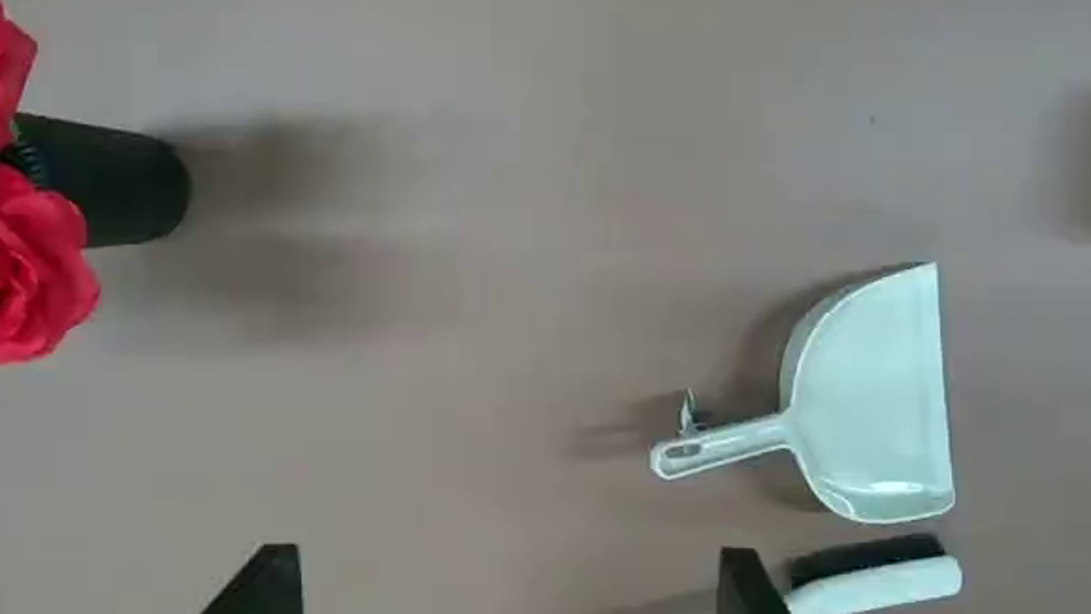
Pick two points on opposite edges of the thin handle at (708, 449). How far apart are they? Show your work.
Physical span: about 11.6 cm
Endpoints: (653, 465), (785, 429)
Span in the image = sqrt((785 - 653)^2 + (465 - 429)^2) = 137 px
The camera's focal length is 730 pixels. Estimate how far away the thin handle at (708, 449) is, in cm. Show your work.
Depth = focal length * physical span / span in the image = 730 * 11.6 / 137 = 61.8 cm
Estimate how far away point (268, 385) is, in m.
0.663
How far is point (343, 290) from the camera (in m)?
0.651
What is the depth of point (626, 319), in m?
0.659
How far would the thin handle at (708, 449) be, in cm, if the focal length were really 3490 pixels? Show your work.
Depth = focal length * physical span / span in the image = 3490 * 11.6 / 137 = 295.5 cm
